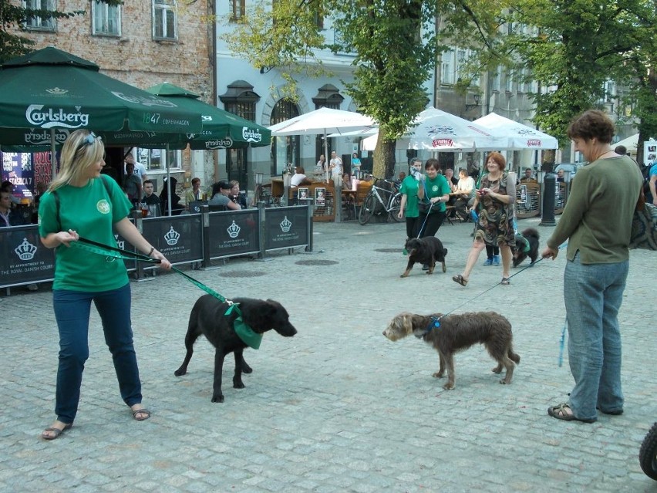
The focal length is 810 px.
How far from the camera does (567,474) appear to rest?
14.6ft

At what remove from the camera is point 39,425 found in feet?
17.4

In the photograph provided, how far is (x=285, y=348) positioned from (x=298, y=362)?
0.55 m

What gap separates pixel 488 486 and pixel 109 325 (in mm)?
2565

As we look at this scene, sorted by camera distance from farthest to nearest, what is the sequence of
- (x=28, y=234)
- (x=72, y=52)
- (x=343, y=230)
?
(x=72, y=52)
(x=343, y=230)
(x=28, y=234)

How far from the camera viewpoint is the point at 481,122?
23.5m

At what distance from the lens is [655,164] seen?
1588 centimetres

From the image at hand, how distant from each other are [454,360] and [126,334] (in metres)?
2.93

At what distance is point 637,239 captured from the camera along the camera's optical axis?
522 centimetres

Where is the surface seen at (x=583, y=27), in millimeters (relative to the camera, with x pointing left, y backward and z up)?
(-8318, -26281, 7147)

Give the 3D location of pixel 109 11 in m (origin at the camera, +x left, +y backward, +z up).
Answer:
(6.74, -24.75, 7.23)

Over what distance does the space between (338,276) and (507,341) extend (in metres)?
6.17

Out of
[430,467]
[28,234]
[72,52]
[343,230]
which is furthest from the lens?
[72,52]

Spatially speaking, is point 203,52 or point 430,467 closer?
point 430,467

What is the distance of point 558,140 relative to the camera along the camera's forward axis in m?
27.8

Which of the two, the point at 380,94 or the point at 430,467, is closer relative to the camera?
the point at 430,467

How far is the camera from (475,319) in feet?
20.4

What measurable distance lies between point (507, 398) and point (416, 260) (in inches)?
248

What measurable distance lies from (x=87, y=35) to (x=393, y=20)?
9.97 meters

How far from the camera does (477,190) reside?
424 inches

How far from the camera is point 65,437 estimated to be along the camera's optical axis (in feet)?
16.6

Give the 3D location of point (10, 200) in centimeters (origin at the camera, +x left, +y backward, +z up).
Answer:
(471, -1193, 67)

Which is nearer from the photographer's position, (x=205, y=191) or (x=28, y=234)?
(x=28, y=234)
